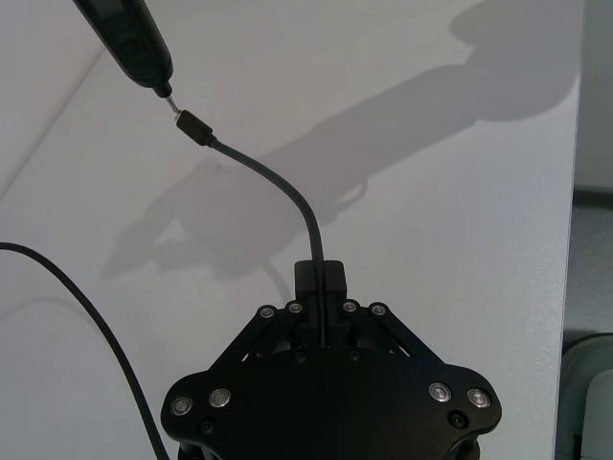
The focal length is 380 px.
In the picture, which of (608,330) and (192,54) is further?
(608,330)

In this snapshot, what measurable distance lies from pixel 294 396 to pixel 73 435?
0.766 ft

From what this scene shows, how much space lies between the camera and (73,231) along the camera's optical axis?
1.163 feet

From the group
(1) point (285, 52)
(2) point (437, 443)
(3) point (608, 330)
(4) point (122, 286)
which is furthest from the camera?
(3) point (608, 330)

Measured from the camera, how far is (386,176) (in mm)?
287

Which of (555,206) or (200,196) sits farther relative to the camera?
(200,196)

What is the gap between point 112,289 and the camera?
1.012ft

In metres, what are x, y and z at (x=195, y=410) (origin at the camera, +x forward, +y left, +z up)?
(0.101, 0.029, -0.048)

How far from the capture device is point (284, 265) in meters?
0.28

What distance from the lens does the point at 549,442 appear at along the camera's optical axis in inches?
7.30

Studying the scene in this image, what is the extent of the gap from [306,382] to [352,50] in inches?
14.20

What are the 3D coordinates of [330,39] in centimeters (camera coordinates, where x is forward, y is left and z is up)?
(40.5, -2.7, 20.7)

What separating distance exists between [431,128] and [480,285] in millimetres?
134

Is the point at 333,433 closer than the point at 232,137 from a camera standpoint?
Yes

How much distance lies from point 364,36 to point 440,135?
0.543 feet

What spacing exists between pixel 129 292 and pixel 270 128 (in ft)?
0.61

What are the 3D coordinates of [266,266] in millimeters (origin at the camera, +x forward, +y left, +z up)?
(280, 29, -26)

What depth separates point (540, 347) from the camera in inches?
8.10

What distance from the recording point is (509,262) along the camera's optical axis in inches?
9.13

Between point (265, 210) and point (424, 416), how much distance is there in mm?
228

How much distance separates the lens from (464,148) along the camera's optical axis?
0.28 metres

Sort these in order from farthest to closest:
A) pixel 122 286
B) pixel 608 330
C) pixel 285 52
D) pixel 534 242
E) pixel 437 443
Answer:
pixel 608 330, pixel 285 52, pixel 122 286, pixel 534 242, pixel 437 443

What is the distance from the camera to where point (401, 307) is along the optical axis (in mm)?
235
